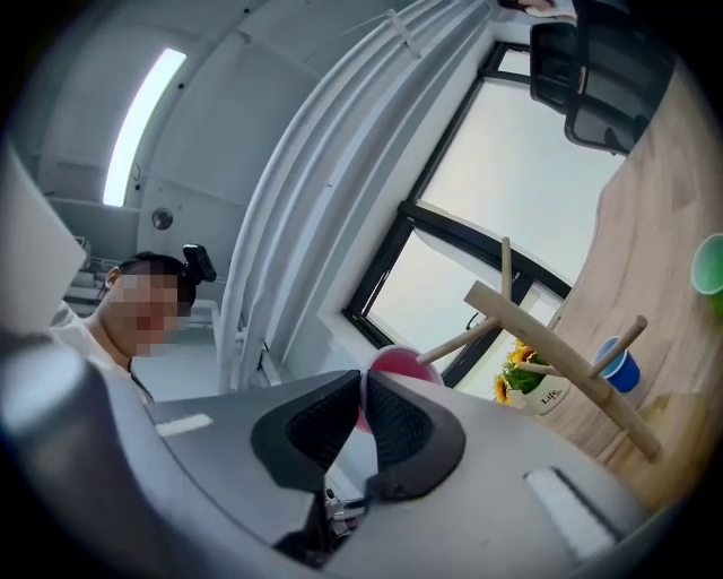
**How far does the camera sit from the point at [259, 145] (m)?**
About 1.269 meters from the camera.

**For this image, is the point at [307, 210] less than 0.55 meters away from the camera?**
No

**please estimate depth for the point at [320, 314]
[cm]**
Maybe 118.4 centimeters.

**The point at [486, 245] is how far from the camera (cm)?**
About 80.5 centimeters.

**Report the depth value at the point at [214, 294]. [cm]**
166.1 centimeters, roughly.

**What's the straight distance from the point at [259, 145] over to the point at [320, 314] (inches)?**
They're about 71.2 inches apart.

